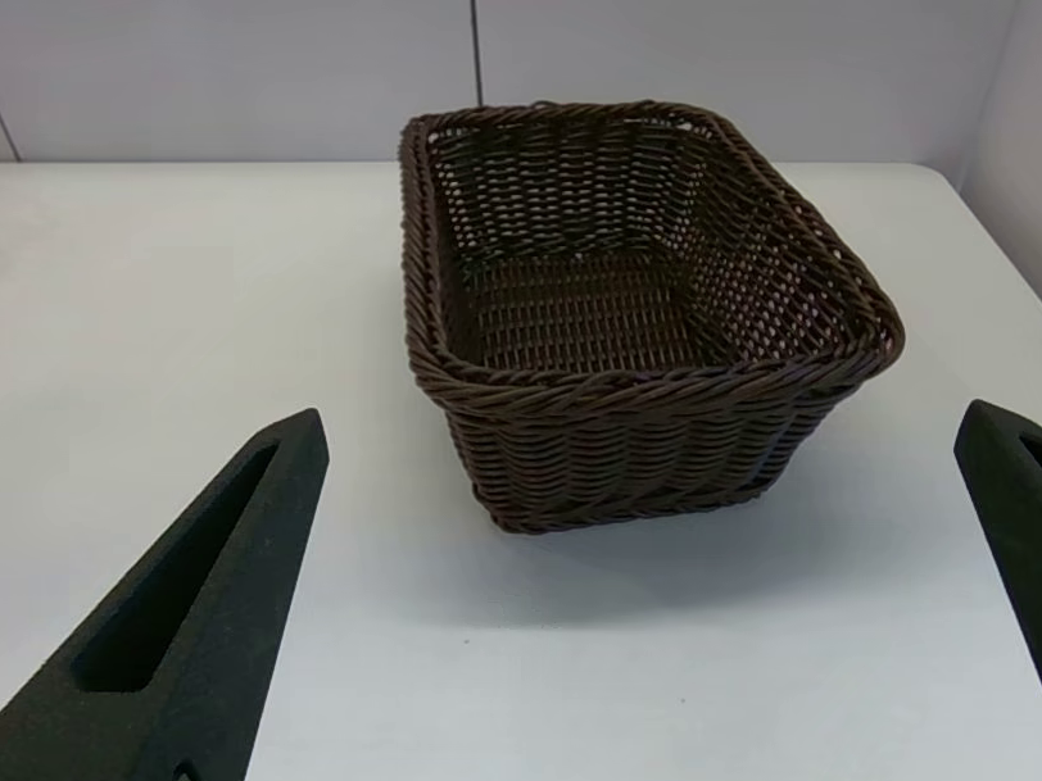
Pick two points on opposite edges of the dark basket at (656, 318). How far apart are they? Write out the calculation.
Physical size ≈ 19.2 cm
Edge pixels: (407, 334), (868, 271)
Size in the image = sqrt((868 - 407)^2 + (334 - 271)^2) = 465 px
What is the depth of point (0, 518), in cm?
37.7
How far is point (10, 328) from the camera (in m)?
0.508
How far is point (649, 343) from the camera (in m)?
0.465
